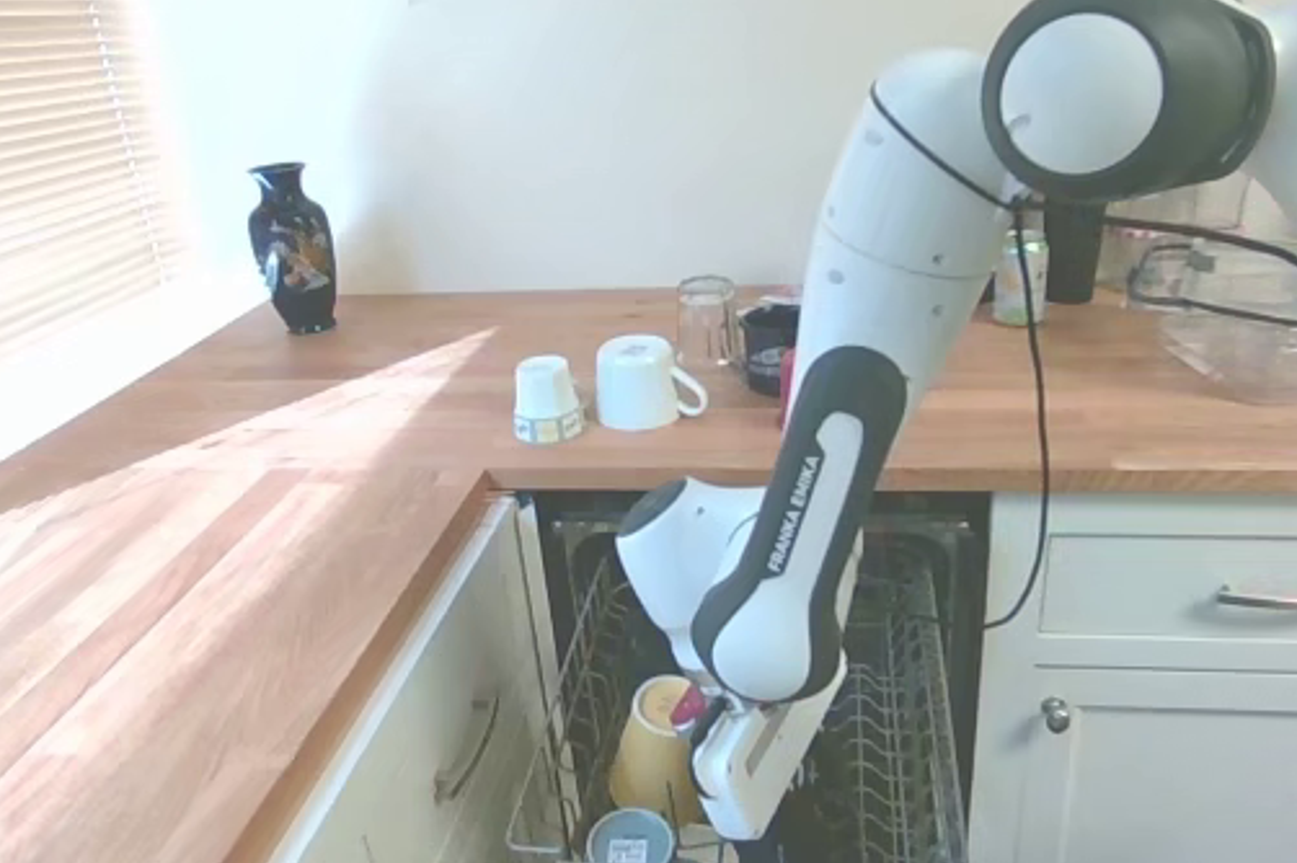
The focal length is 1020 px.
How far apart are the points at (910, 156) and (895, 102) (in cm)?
3.3
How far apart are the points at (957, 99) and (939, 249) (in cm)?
8.2
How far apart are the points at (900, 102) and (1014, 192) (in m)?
0.081
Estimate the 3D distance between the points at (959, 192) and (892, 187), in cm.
3.7
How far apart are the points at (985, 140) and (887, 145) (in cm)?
5.3
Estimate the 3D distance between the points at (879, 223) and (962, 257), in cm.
5.1
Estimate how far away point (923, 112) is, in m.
0.561
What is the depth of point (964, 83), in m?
0.557
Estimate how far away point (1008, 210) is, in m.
0.583
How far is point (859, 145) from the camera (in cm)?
59.7
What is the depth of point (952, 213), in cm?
57.3
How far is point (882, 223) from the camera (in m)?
0.586
